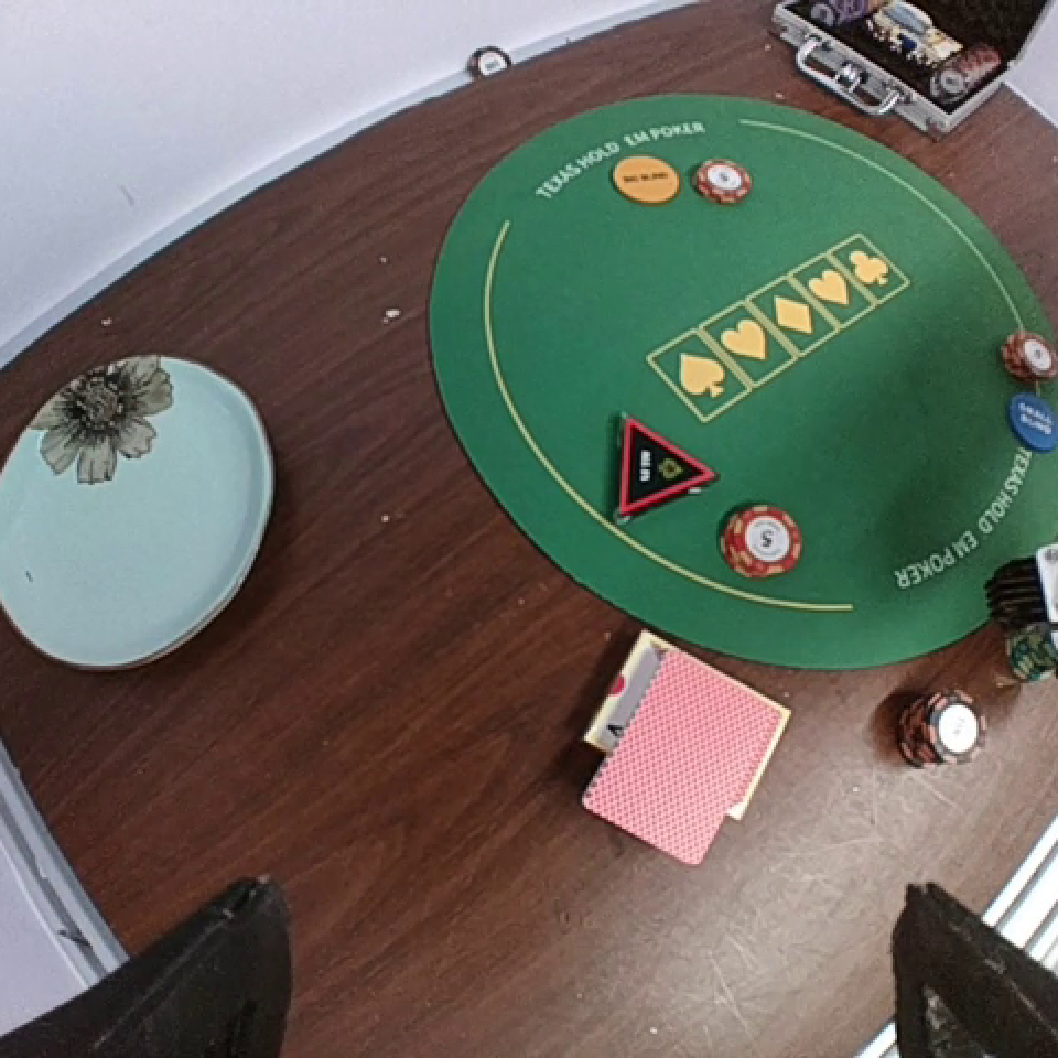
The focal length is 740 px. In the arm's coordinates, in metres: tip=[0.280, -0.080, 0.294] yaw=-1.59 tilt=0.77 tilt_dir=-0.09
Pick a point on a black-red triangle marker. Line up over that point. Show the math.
Black-red triangle marker: pixel (660, 472)
Spot straight below the gripper: (547, 843)
Error right in the image ≈ 0.061 m
Error up in the image ≈ 0.204 m
Image right, in the arm's axes = (cos(yaw), sin(yaw)) = (cos(-1.59), sin(-1.59)) = (-0.019, -1.000)
Image up, in the arm's axes = (-sin(yaw), cos(yaw)) = (1.000, -0.019)
Move = error right * image right + error up * image up = 0.061 * (-0.019, -1.000) + 0.204 * (1.000, -0.019) = (0.203, -0.065) m
Target = tip + move = (0.280, -0.080) + (0.203, -0.065) = (0.483, -0.145) m
Distance to move = sqrt(0.203^2 + (-0.065)^2) = 0.213 m
Lined up before the move (within 0.02 m)? 0.213 >= 0.02, so no
